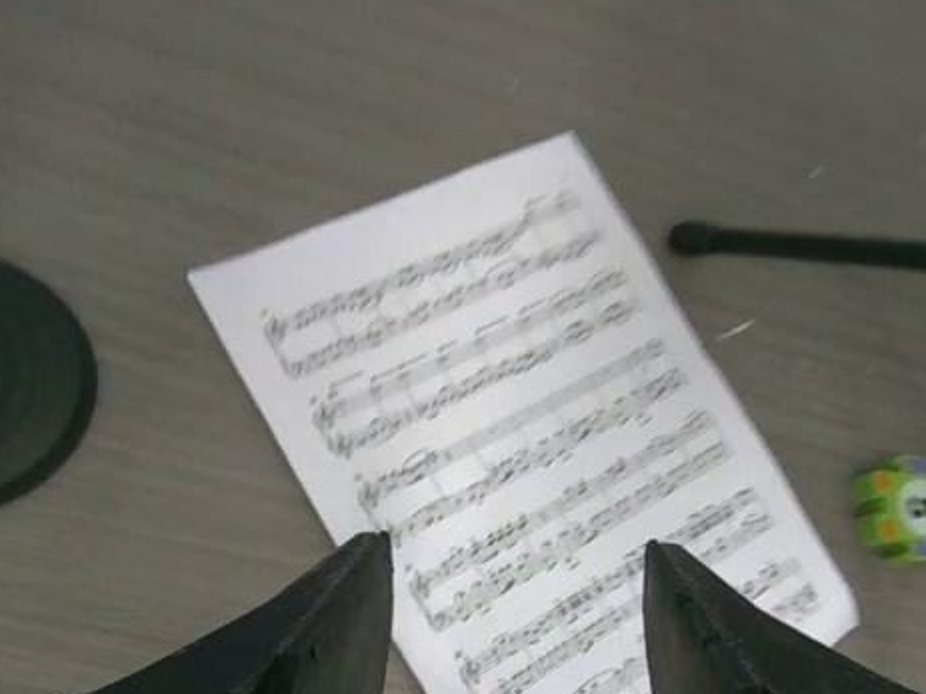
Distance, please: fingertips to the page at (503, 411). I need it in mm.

263 millimetres.

